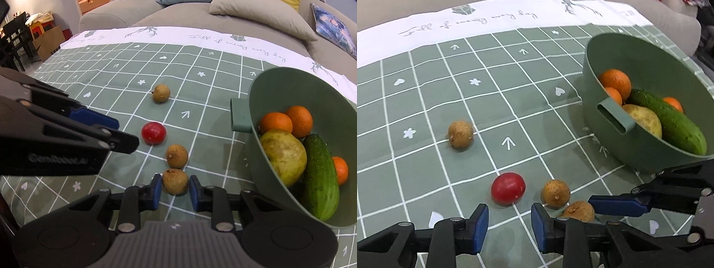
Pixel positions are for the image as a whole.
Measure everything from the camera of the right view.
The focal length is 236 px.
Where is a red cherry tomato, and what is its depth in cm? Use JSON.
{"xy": [508, 189], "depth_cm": 19.6}
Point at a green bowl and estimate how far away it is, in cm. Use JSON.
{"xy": [651, 160], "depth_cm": 19.1}
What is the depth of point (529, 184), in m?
0.222
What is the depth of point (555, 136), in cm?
25.6
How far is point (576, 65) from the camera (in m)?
0.335
